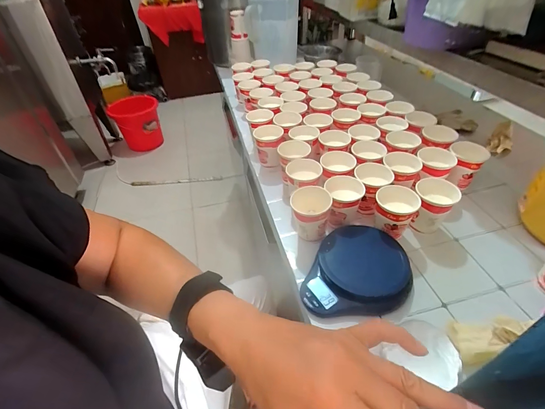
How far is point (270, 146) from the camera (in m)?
0.639
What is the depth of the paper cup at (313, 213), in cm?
50.8
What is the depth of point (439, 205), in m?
0.476
